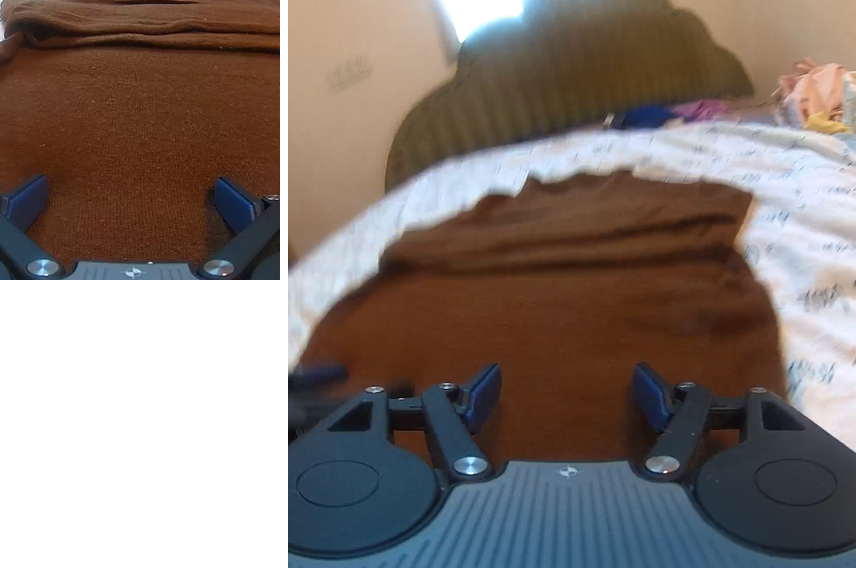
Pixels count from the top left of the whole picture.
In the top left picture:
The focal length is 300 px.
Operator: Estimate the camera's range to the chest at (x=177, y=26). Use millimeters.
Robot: 274 millimeters.
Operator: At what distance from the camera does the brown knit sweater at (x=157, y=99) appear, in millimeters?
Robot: 199 millimeters.
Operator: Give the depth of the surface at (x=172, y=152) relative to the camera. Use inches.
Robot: 6.5 inches.
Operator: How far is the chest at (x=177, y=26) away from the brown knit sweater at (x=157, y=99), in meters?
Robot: 0.114 meters.
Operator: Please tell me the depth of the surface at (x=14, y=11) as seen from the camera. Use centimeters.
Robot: 24.6 centimeters.
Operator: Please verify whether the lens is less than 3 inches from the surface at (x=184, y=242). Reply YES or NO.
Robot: NO.
